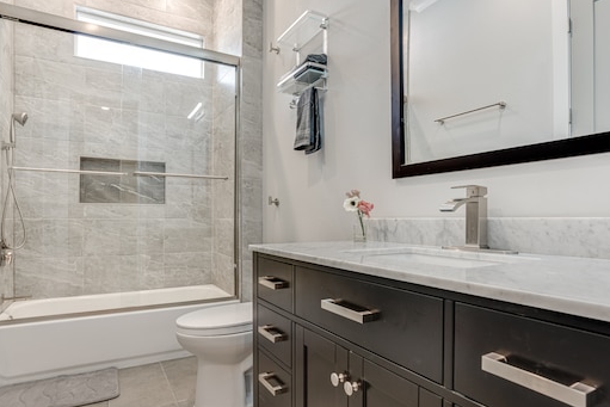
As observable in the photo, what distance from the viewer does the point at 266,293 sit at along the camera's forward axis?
133 centimetres

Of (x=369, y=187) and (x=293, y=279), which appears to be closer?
(x=293, y=279)

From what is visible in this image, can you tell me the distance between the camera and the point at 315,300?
40.3 inches

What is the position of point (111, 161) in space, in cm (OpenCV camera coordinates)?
(-161, -34, 296)

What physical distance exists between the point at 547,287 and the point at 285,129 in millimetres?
2092

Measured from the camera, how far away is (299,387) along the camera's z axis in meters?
1.08

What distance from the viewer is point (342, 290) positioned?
920 millimetres

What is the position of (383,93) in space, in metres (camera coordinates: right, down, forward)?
(0.35, -0.49, 1.61)

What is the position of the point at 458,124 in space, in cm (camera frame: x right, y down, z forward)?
(56, -28, 130)

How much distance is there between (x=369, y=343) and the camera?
81cm

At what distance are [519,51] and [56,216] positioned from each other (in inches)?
125

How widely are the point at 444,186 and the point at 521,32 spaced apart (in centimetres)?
53

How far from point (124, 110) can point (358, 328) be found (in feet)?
9.64

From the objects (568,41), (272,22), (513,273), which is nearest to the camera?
(513,273)

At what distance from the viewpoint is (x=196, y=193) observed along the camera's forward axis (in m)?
3.23

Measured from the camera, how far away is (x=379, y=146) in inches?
64.3

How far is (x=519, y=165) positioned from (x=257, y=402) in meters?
1.27

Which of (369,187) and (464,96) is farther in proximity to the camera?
(369,187)

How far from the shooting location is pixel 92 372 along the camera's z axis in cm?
219

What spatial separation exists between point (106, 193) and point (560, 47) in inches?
121

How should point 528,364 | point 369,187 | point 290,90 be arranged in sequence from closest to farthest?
point 528,364
point 369,187
point 290,90

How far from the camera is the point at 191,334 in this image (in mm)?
1699
